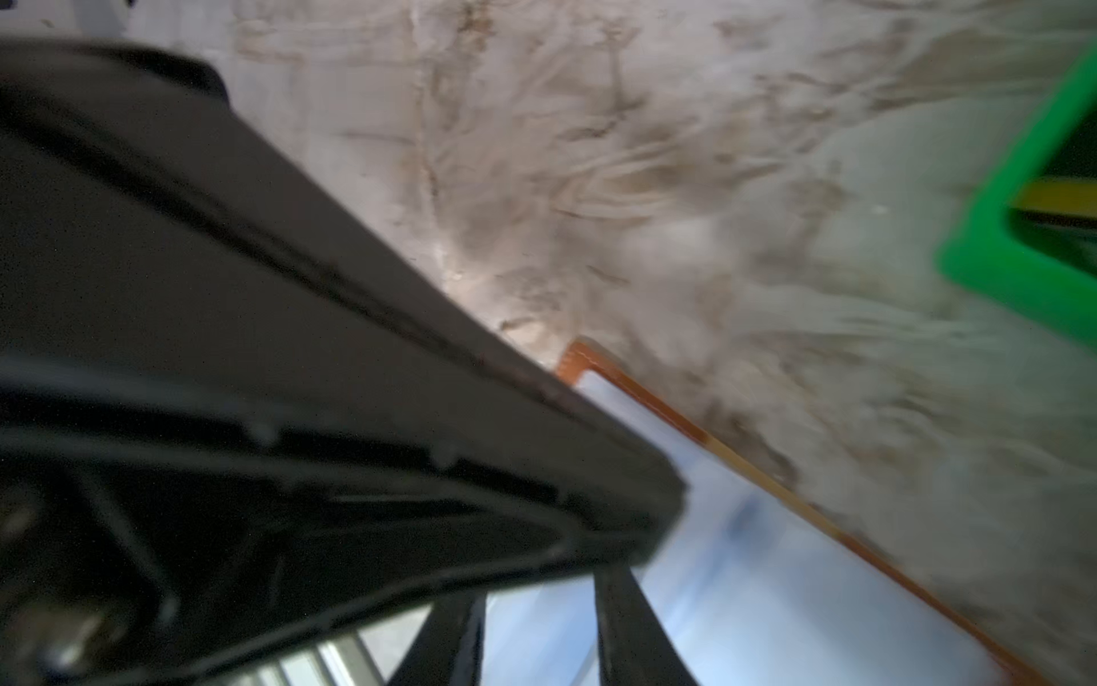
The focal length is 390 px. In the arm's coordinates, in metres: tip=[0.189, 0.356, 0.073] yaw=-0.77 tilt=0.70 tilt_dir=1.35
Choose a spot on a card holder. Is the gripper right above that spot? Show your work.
Card holder: at (741, 593)
Spot straight below the gripper: (601, 501)
Offset right in the picture ≈ 0.046 m
Offset up in the picture ≈ -0.022 m
Picture right, in the arm's axes = (cos(yaw), sin(yaw)) = (cos(-0.77), sin(-0.77)) = (0.718, -0.696)
Picture up, in the arm's axes = (-sin(yaw), cos(yaw)) = (0.696, 0.718)
Move = offset right * picture right + offset up * picture up = 0.046 * (0.718, -0.696) + (-0.022) * (0.696, 0.718) = (0.018, -0.048) m
Goal = tip + move = (0.189, 0.356) + (0.018, -0.048) = (0.207, 0.308) m
Length of the move = sqrt(0.018^2 + (-0.048)^2) = 0.051 m
Lined up (within 0.02 m)? 0.051 >= 0.02, so no
